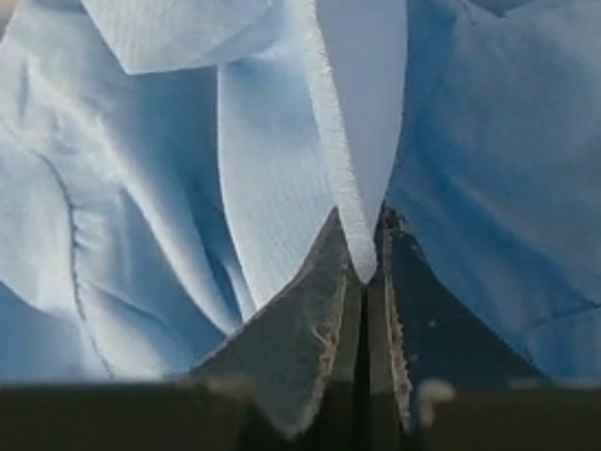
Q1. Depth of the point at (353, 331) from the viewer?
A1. 3.8 inches

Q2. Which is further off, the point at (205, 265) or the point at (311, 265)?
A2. the point at (205, 265)

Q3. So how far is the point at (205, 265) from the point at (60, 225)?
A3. 1.9 inches

